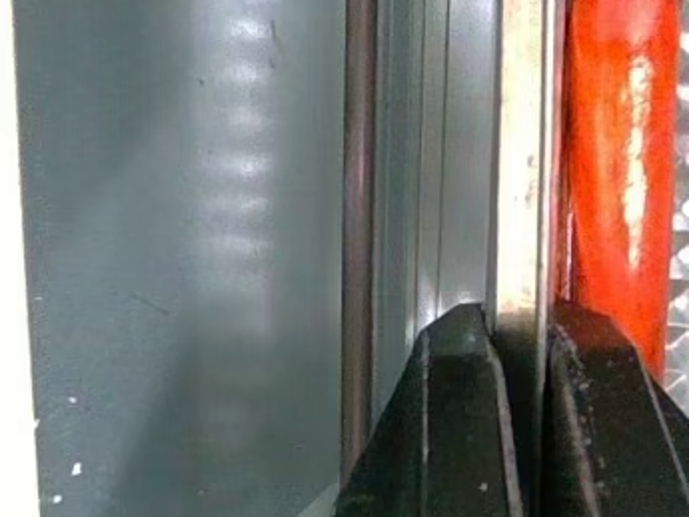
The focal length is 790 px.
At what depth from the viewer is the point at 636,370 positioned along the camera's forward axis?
72 millimetres

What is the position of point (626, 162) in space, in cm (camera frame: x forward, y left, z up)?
(9.1, -3.3, 1.1)

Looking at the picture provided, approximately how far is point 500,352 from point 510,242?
1.1cm

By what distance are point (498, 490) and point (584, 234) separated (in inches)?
1.70

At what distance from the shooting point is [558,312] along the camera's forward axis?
0.266 feet

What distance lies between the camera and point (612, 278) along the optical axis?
3.69 inches

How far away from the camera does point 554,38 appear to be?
8.1 cm

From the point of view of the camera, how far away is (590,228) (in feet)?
0.308

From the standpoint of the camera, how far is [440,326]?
8.3 centimetres

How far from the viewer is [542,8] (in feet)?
0.266

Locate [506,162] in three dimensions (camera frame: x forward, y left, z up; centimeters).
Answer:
(8.2, -1.7, 1.0)

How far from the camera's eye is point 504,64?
0.083 metres

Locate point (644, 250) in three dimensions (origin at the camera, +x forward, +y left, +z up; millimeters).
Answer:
(93, -37, 1)

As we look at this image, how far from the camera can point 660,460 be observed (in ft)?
0.209
